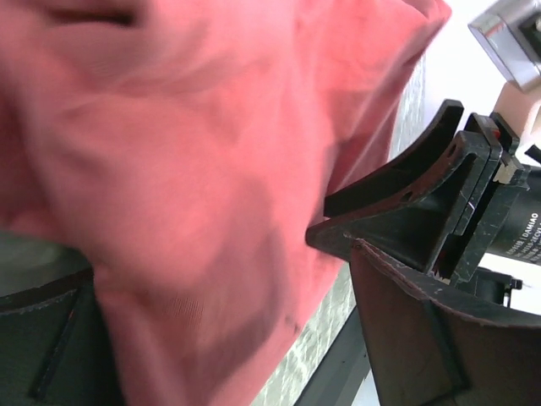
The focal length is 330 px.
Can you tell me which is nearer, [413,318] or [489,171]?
[413,318]

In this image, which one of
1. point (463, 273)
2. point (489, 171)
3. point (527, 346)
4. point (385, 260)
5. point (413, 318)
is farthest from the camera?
point (463, 273)

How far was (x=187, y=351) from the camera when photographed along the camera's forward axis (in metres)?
0.138

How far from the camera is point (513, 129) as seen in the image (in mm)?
169

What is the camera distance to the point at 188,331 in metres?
0.139

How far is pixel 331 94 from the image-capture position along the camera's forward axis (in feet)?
0.711

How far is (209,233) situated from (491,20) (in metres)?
0.163

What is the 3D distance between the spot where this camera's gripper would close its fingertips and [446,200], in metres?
0.104

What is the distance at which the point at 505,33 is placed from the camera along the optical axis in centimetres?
15.0

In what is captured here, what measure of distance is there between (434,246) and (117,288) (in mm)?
162

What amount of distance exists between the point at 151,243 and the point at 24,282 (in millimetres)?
42

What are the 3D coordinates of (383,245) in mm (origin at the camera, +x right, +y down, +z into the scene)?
(71, 25, 204)

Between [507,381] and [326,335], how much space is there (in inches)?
11.37

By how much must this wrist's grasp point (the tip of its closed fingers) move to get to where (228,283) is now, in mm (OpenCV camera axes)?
(-14, 21, 15)

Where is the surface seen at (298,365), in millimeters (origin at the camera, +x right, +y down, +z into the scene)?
(25, 138, 282)

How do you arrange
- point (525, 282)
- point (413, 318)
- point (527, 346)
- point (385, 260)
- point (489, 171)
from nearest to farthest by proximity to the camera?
1. point (527, 346)
2. point (413, 318)
3. point (385, 260)
4. point (489, 171)
5. point (525, 282)

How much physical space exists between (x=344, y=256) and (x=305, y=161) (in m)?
0.069

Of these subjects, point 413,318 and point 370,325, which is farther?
point 370,325

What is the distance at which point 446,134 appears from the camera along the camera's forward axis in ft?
0.695

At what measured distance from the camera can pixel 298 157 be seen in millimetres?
215

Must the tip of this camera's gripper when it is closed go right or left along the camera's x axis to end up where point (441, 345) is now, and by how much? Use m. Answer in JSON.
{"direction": "right", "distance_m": 0.042}

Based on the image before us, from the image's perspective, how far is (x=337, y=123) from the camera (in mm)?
234

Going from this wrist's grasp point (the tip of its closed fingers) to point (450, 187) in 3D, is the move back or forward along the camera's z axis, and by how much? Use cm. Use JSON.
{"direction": "forward", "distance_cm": 2.0}

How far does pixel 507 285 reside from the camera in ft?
1.273

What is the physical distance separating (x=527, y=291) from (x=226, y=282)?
401mm

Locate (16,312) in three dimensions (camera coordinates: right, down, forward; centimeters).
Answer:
(-5.1, 2.2, 6.6)
